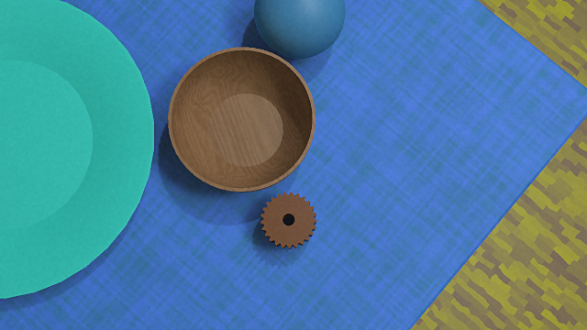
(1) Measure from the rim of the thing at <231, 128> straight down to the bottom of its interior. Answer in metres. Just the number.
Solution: 0.034
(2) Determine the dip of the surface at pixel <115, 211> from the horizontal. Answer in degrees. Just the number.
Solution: 16
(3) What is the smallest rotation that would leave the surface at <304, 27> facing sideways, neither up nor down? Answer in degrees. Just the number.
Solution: 52
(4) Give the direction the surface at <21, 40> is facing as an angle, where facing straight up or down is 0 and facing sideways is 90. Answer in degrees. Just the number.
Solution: 22
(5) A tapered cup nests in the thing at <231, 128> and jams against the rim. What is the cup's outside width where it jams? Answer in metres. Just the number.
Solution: 0.084
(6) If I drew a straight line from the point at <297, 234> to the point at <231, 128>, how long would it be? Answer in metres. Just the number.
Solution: 0.083
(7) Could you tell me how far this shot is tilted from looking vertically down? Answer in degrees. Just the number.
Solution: 9
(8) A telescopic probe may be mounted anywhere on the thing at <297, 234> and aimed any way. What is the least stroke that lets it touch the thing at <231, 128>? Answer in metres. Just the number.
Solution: 0.006
